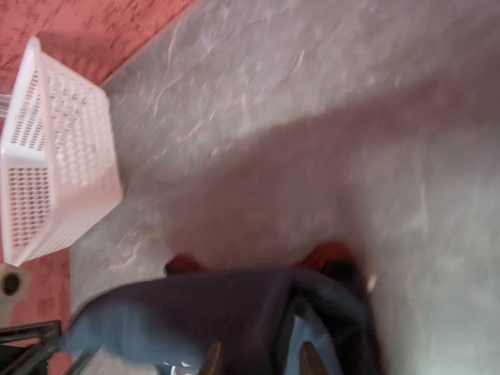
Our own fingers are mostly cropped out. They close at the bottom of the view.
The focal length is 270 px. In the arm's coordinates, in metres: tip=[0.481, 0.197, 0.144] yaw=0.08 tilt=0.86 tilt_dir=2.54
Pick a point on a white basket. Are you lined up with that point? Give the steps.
White basket: at (57, 154)
Where the gripper would land if lowered straight down: (373, 287)
Error right in the picture ~ -0.357 m
Error up in the picture ~ 0.125 m
Picture right, in the arm's axes = (cos(yaw), sin(yaw)) = (cos(0.08), sin(0.08)) = (0.997, 0.080)
Picture up, in the arm's axes = (-sin(yaw), cos(yaw)) = (-0.080, 0.997)
Move = error right * picture right + error up * picture up = -0.357 * (0.997, 0.080) + 0.125 * (-0.080, 0.997) = (-0.366, 0.096) m
New position = tip + move = (0.481, 0.197) + (-0.366, 0.096) = (0.115, 0.293) m
Distance to move = sqrt((-0.366)**2 + 0.096**2) = 0.378 m
Lined up (within 0.02 m)? 0.378 >= 0.02, so no
